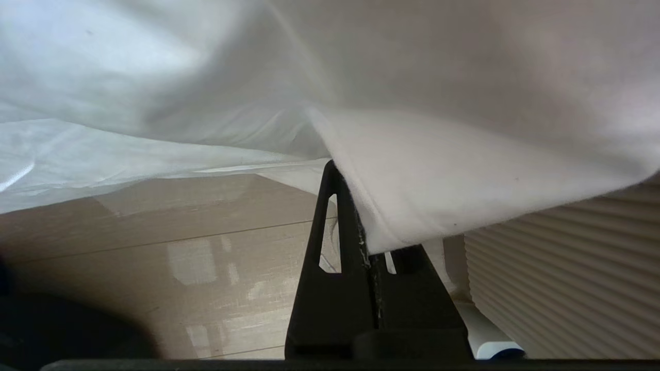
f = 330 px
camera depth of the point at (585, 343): 275 millimeters.
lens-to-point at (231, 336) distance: 597 millimeters.
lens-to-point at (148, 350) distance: 572 millimeters.
